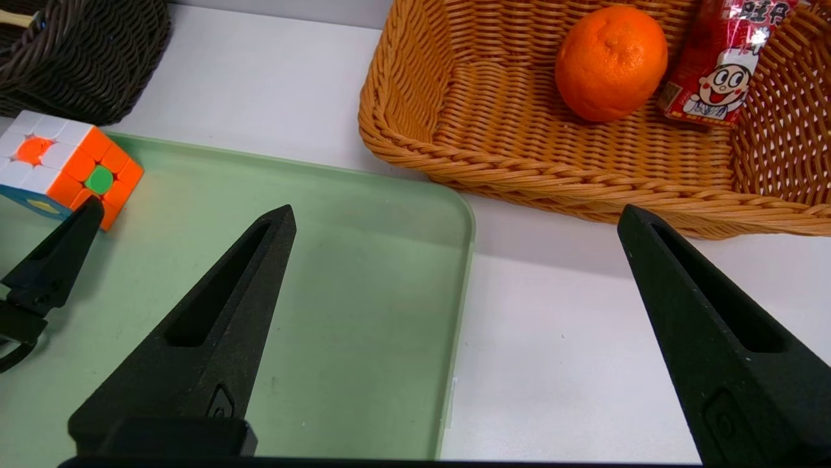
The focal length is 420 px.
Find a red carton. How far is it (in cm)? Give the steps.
Location: (720, 64)
Endpoints: (688, 37), (755, 70)
Size in the image = sqrt((755 - 688)^2 + (70 - 37)^2) = 75 px
True size: about 5.1 cm
Depth = focal length * true size / size in the image = 420 * 5.1 / 75 = 28.6 cm
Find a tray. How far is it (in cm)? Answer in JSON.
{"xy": [324, 293], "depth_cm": 28.5}
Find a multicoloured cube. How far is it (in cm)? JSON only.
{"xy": [64, 165], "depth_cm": 26.4}
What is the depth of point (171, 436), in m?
0.06
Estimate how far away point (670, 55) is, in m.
0.32
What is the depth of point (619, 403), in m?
0.25
